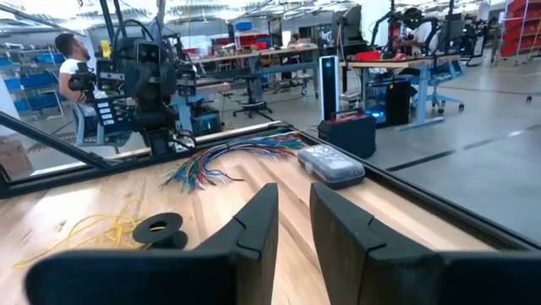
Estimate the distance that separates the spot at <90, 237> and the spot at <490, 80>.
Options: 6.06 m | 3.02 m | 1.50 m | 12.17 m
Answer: 6.06 m
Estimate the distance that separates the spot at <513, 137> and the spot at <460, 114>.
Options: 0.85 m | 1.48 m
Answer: 0.85 m
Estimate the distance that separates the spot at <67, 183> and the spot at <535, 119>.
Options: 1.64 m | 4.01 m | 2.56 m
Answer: 4.01 m
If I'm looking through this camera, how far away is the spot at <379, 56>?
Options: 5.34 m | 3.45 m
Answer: 3.45 m
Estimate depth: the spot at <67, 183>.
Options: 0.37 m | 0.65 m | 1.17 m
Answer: 0.65 m
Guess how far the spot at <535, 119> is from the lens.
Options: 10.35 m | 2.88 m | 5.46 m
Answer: 2.88 m
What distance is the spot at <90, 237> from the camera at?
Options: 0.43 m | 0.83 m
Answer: 0.43 m
